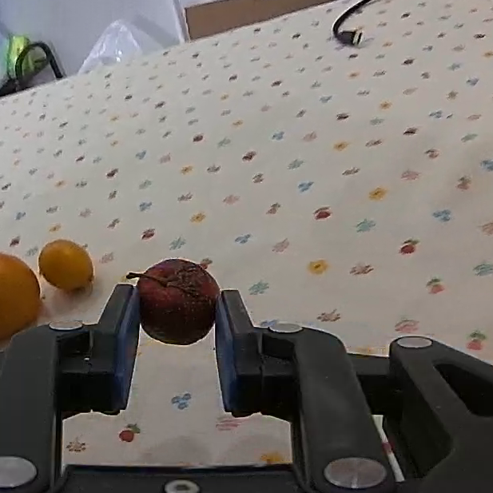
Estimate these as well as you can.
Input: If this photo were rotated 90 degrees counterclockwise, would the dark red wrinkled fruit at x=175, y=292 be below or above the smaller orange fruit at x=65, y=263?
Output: Above.
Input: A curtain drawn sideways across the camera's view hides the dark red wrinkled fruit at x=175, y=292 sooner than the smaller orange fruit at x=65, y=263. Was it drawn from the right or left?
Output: Right.
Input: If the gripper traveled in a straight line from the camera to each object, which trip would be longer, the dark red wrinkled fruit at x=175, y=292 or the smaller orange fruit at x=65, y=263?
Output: The smaller orange fruit.
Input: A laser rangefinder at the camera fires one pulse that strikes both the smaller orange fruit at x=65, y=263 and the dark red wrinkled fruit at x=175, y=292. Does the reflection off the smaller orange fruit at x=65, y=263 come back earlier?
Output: No.
